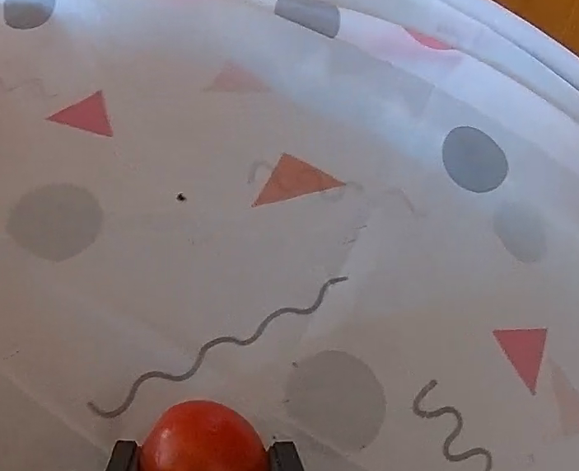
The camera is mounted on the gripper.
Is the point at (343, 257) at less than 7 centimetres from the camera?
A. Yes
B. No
B. No
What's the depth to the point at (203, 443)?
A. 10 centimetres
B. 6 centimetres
A. 10 centimetres
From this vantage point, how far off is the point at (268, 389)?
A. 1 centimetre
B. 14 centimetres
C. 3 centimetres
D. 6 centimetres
B. 14 centimetres
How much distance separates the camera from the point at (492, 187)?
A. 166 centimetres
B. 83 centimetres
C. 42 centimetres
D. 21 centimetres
D. 21 centimetres
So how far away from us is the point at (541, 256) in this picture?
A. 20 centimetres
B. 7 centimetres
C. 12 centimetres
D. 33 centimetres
A. 20 centimetres
